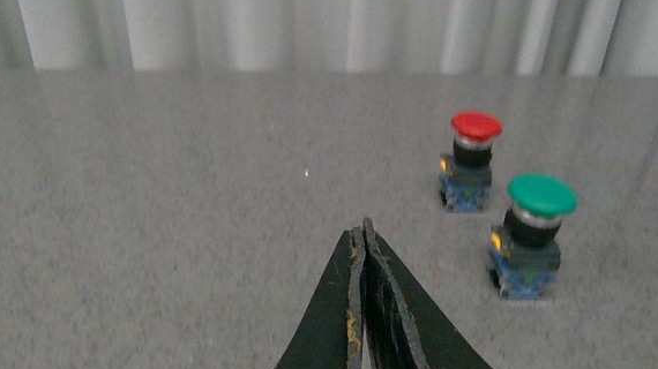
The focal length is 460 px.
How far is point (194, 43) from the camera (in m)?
0.691
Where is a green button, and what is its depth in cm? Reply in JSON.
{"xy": [543, 195], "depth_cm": 27.1}
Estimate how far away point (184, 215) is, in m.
0.372
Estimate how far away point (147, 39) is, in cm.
66.8
